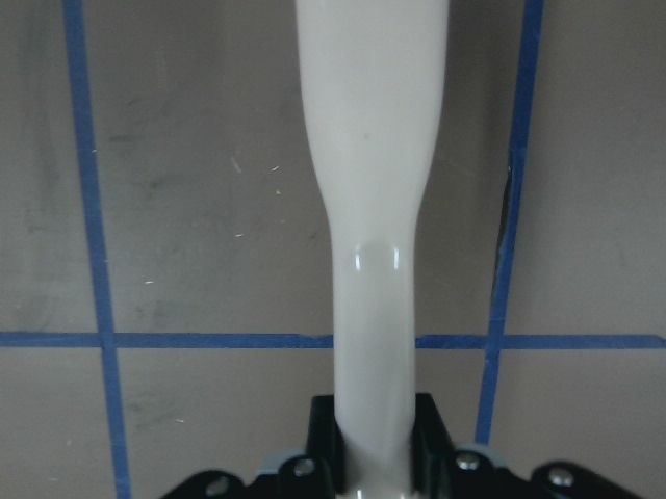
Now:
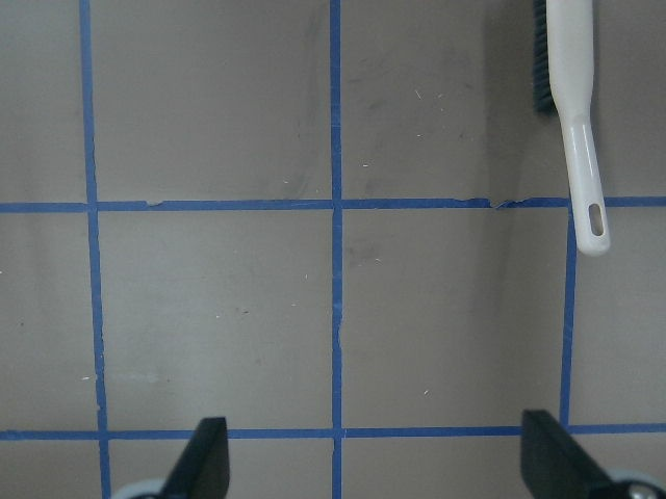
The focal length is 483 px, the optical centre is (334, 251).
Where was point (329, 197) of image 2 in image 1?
[93, 329]
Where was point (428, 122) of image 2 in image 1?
[253, 213]
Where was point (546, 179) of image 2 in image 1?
[450, 308]
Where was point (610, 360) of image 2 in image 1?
out of view
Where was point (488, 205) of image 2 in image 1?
hidden
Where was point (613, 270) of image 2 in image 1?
[544, 438]
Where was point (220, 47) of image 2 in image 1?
out of view
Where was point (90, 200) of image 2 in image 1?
out of view
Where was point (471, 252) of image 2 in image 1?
hidden
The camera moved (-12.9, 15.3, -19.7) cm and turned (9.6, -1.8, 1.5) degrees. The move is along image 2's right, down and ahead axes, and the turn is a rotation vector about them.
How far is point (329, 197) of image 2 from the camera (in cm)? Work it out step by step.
In image 1: (93, 329)
Lens distortion: small
Without the rotation = (93, 329) rotated by (-9.6, 1.8, -1.5) degrees = (105, 420)
Shift in x = 105 − 329 = -224 px
Pixels from centre = 105 − 334 = -229 px
Depth = (focal length × move right − pixels from centre × move ahead) / shift = (483 × (-12.9) − (-229) × (-19.7)) / (-224) = (-6230.7 − 4511.3) / (-224) = -10742 / (-224) = 48.0 cm
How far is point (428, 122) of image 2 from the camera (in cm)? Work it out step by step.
In image 1: (253, 213)
Lens distortion: small
Without the rotation = (253, 213) rotated by (-9.6, 1.8, -1.5) degrees = (269, 296)
Shift in y = 296 − 122 = 174 px
Pixels from centre = 296 − 251 = 45 px
Depth = (focal length × move down − pixels from centre × move ahead) / shift = (483 × 15.3 − 45 × (-19.7)) / 174 = (7389.9 − (-886.5)) / 174 = 8276.4 / 174 = 47.6 cm
